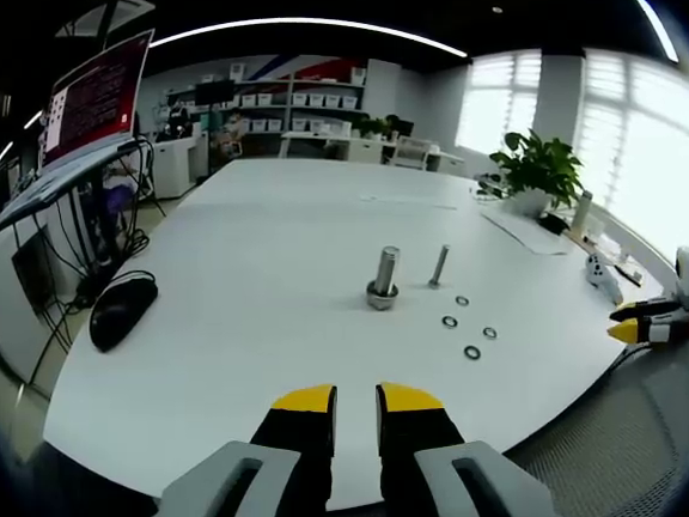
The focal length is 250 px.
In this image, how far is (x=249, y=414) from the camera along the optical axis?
155 mm

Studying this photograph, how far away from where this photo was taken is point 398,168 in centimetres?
114.2

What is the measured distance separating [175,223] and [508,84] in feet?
13.071

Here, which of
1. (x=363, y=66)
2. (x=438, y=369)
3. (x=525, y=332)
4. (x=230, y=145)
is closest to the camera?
(x=438, y=369)

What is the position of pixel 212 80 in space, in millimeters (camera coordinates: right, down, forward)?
(-2837, -3850, 3859)

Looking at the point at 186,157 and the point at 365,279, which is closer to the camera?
the point at 365,279

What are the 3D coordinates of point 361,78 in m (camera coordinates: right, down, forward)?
(0.334, -3.817, 4.343)

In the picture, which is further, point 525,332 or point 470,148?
point 470,148

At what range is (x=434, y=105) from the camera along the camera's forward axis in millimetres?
4285

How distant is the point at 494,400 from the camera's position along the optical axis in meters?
0.175

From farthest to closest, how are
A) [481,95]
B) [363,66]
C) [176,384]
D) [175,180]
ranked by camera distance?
[363,66] → [481,95] → [175,180] → [176,384]

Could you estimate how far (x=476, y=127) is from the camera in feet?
10.305

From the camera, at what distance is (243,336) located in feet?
0.726

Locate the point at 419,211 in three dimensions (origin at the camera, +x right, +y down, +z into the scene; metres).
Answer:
(0.182, -0.117, 0.594)

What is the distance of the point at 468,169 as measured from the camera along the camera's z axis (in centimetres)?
341.2

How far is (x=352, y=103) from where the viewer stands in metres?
4.504

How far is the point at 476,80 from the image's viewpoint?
2.973m

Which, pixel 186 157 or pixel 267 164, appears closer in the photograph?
pixel 267 164

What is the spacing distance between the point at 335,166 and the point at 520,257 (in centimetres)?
75.9

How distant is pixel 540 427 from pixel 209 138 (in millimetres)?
4172

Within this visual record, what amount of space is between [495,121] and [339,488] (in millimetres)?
3970

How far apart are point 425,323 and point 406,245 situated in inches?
7.19

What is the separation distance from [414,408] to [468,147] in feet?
13.955
